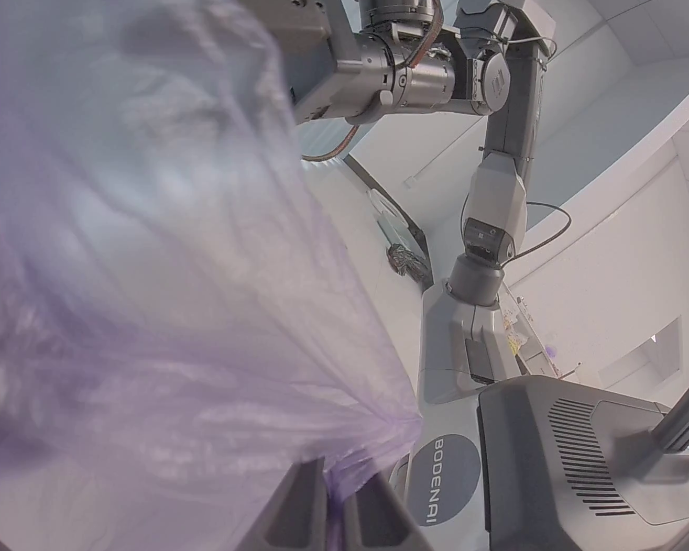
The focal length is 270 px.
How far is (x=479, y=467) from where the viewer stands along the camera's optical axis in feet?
0.489

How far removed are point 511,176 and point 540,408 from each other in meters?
0.279

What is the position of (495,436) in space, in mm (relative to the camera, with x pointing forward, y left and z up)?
(159, -109, -111)

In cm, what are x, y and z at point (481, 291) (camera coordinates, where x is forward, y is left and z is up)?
(38.2, -20.3, -2.2)

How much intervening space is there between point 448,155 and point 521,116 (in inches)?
85.16

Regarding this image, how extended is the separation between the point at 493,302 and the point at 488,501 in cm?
31.8

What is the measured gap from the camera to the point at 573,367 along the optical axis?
207.4cm

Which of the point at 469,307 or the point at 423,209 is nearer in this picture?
the point at 469,307

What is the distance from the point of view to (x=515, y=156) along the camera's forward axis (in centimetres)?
30.7

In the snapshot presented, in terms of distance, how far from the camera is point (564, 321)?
207.9cm

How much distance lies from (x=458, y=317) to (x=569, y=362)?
2.734 m

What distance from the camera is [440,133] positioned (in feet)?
6.855

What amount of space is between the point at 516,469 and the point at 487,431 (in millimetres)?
39

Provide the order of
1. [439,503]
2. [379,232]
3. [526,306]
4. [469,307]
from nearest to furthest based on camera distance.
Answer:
1. [439,503]
2. [469,307]
3. [379,232]
4. [526,306]

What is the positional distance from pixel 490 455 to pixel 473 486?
24 millimetres

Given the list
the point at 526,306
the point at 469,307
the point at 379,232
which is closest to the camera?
the point at 469,307

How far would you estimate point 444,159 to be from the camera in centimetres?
218.9

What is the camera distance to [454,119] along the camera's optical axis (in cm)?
201.5

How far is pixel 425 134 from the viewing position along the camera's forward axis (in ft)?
6.948

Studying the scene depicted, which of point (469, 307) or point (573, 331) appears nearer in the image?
point (469, 307)

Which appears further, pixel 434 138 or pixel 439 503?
pixel 434 138

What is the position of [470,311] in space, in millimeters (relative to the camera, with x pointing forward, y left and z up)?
(381, -186, -51)

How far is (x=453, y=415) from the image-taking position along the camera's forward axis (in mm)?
206
